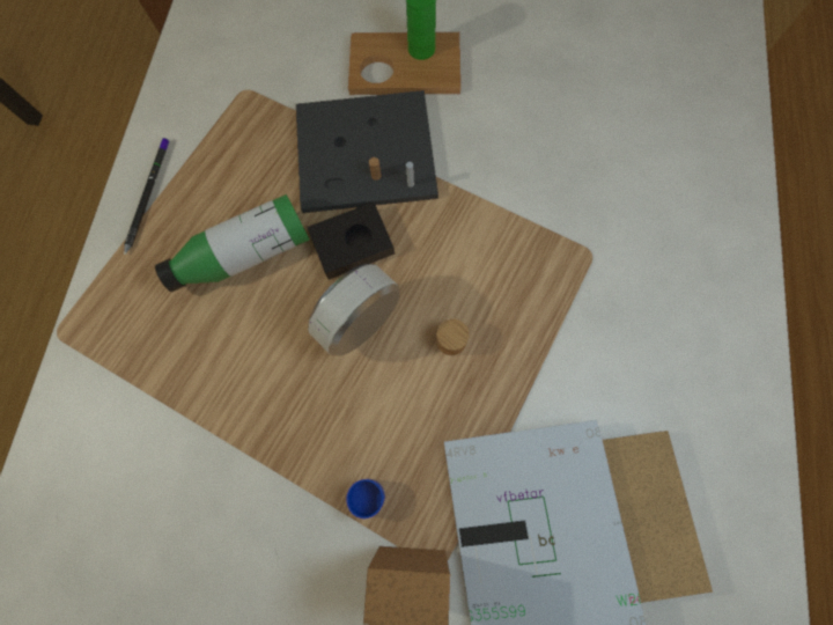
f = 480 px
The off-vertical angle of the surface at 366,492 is 90 degrees.
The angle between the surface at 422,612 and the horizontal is 0 degrees.
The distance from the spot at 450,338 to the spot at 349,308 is 4.0 inches.
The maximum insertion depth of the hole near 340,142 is 0.3 inches.
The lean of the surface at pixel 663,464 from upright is 90 degrees.
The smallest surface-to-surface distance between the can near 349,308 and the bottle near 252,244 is 3.0 inches.
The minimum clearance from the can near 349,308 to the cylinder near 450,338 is 1.7 inches.
